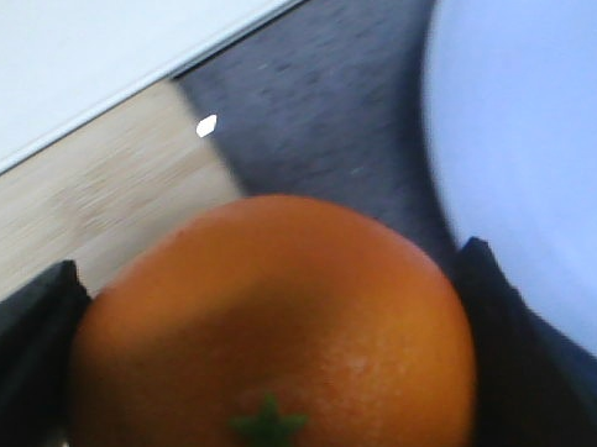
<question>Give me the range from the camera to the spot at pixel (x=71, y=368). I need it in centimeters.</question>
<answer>approx. 9.8 cm</answer>
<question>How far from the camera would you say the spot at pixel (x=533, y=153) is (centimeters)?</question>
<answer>approx. 20.6 cm</answer>
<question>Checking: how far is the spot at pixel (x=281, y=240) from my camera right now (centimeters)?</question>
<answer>approx. 9.4 cm</answer>
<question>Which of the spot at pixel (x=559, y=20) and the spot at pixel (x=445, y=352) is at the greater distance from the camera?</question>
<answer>the spot at pixel (x=559, y=20)</answer>
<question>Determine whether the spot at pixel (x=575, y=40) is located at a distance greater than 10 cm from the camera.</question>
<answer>yes</answer>
